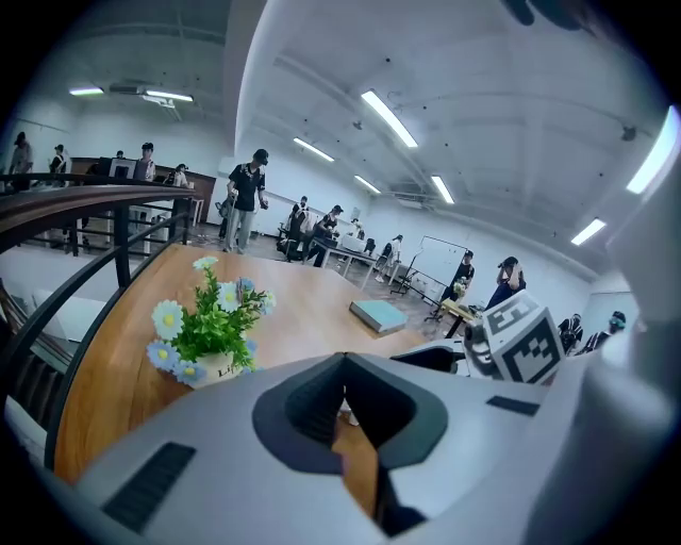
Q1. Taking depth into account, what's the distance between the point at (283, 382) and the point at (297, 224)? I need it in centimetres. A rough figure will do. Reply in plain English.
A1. In the real scene, the point at (283, 382) and the point at (297, 224) are separated by 256 centimetres, point to point.

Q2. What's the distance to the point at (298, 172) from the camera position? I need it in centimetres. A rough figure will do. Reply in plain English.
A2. The camera is separated from the point at (298, 172) by 462 centimetres.

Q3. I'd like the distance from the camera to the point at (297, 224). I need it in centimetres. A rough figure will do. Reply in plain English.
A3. The depth of the point at (297, 224) is 241 centimetres.

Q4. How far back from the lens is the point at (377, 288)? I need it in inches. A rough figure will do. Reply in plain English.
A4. Relative to the camera, the point at (377, 288) sits at a depth of 148 inches.

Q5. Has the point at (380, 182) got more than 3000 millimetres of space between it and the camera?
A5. yes

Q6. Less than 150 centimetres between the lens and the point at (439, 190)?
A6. no

